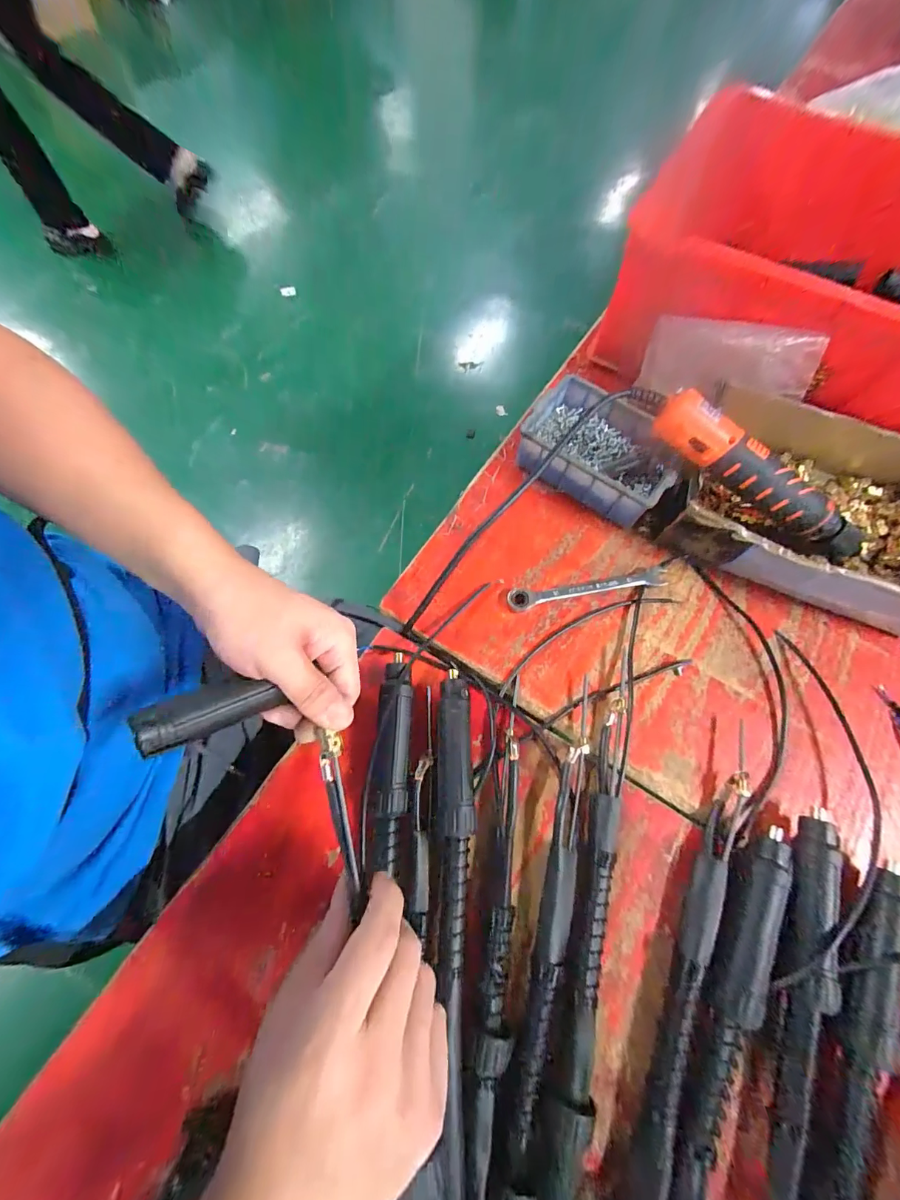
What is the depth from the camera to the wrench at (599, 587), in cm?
39.5
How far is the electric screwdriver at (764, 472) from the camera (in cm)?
37.6
